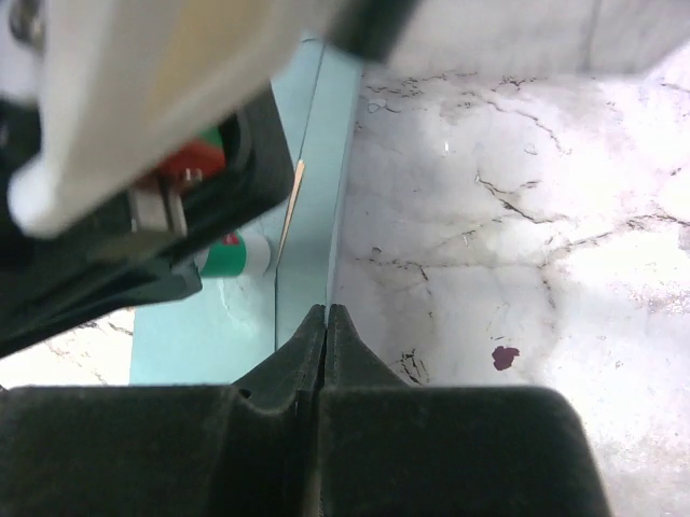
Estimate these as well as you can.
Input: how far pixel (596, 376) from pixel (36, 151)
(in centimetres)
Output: Approx. 15.4 centimetres
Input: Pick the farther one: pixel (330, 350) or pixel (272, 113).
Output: Pixel (330, 350)
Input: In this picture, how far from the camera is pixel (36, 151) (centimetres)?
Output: Approx. 4.0 centimetres
